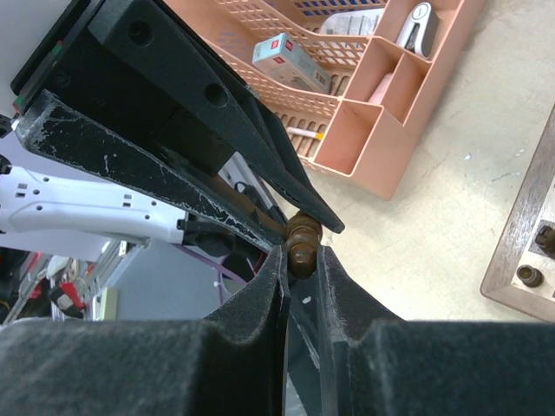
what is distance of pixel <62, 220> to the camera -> 17.2 in
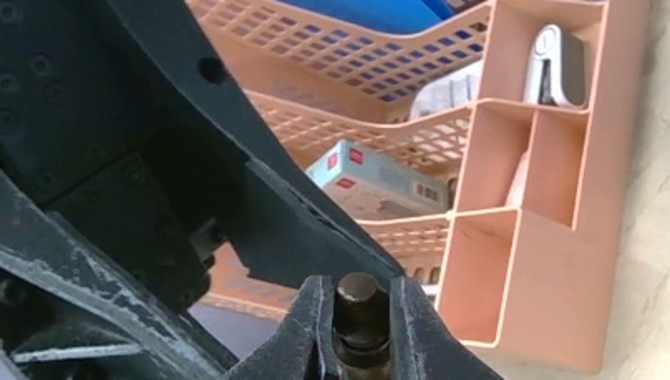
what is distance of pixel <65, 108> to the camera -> 7.7 in
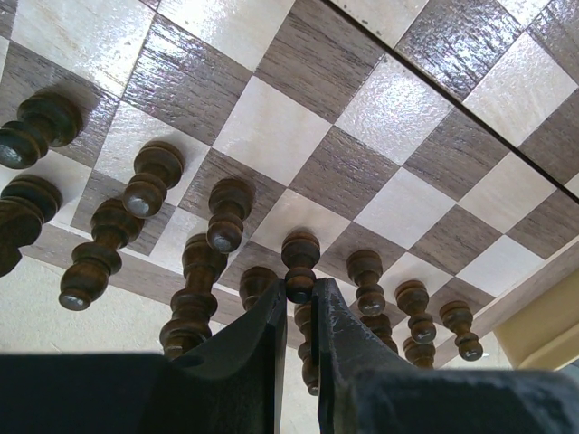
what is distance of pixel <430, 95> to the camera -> 4.9 in
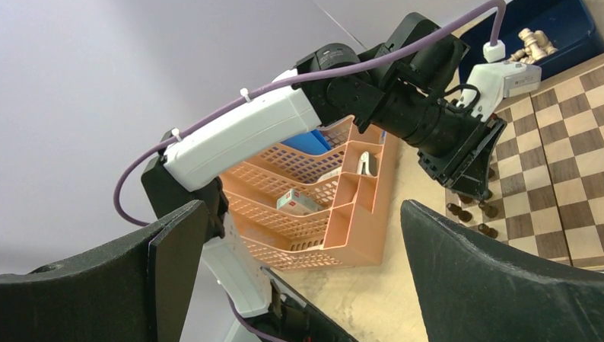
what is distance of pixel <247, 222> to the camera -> 31.5 in
